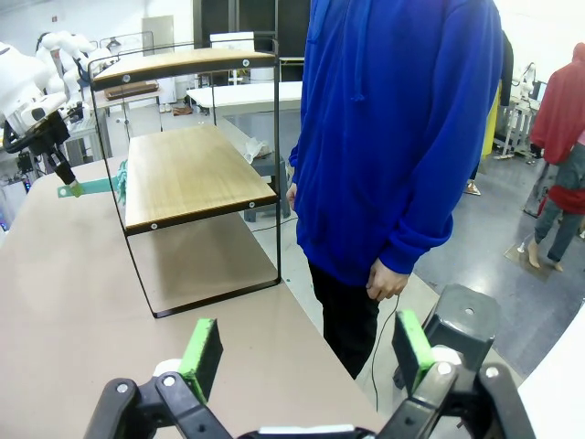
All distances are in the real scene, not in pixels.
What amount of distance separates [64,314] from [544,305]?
2.18 metres

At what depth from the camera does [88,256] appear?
0.56 meters

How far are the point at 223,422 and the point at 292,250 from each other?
1740 millimetres

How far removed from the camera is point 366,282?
718mm

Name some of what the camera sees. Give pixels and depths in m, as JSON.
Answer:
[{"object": "blue hoodie", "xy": [394, 138], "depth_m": 0.523}]

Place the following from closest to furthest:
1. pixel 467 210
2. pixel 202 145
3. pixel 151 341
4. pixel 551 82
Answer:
pixel 151 341 < pixel 202 145 < pixel 551 82 < pixel 467 210

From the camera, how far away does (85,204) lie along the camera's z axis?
73.6 centimetres

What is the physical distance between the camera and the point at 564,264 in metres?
1.80

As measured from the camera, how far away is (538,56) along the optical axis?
3.32m

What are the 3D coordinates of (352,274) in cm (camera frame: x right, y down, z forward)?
(13.2, 10.6, 71.8)

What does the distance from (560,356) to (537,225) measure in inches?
75.42

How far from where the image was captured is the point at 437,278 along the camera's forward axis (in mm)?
1782

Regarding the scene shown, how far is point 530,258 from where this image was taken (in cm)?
183.9

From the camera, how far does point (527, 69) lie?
10.810 feet

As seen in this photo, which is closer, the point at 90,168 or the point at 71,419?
the point at 71,419

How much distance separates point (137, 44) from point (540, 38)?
664.3 cm

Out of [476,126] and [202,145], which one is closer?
[476,126]

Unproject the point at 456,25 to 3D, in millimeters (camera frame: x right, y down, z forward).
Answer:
(236, -291, 369)
